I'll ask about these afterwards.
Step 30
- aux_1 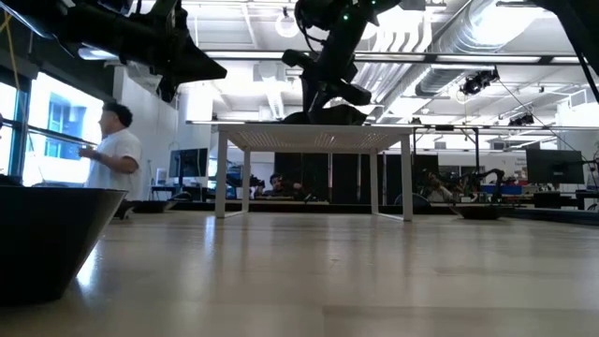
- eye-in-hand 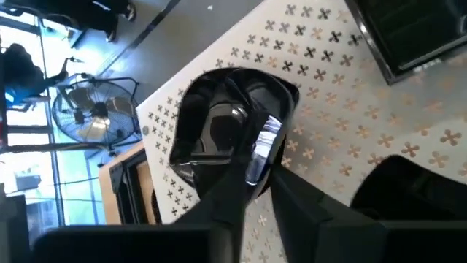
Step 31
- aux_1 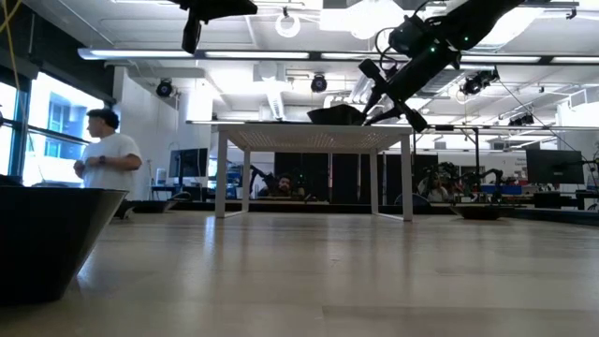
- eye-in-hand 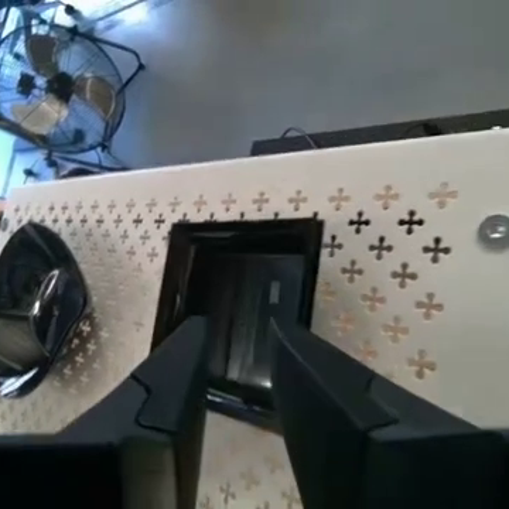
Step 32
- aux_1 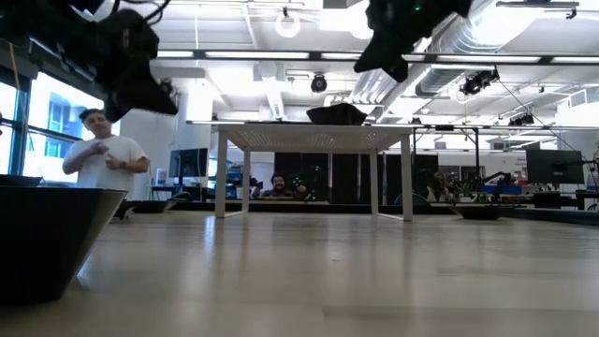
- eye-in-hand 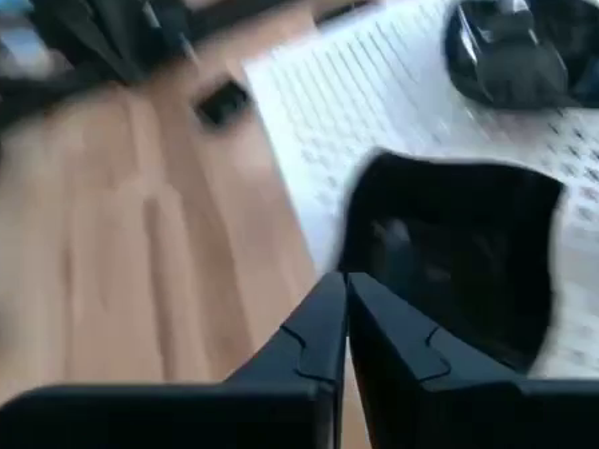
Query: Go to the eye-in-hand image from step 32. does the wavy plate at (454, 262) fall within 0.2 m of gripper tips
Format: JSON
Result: {"result": true}
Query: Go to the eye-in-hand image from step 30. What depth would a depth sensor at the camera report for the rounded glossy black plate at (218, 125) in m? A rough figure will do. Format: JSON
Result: {"result_m": 0.12}
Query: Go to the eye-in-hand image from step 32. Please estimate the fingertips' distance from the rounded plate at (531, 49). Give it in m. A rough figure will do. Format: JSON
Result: {"result_m": 0.20}
